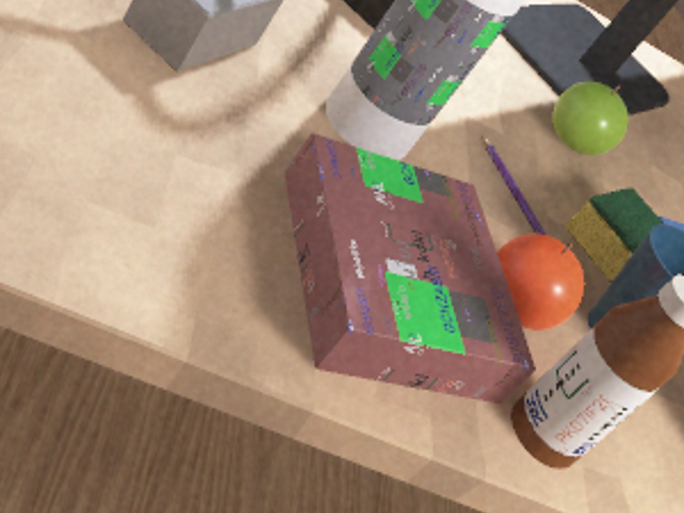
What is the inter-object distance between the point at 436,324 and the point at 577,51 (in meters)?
0.589

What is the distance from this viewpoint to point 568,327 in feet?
2.547

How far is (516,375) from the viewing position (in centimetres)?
65.6

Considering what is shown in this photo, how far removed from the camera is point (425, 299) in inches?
25.30

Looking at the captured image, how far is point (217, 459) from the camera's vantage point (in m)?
1.713

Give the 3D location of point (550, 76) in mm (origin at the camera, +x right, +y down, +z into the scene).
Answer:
(212, -183, 1037)

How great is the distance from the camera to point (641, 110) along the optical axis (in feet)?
3.648

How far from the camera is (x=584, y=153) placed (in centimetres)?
95.8

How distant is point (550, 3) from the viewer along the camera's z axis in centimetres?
119.8

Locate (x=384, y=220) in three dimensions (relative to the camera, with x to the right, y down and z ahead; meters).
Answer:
(0.028, -0.024, 0.675)

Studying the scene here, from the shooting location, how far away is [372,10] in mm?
918

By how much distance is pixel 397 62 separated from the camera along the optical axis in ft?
2.424

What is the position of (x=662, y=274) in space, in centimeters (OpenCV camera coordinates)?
(22.7, 1.4, 72.4)
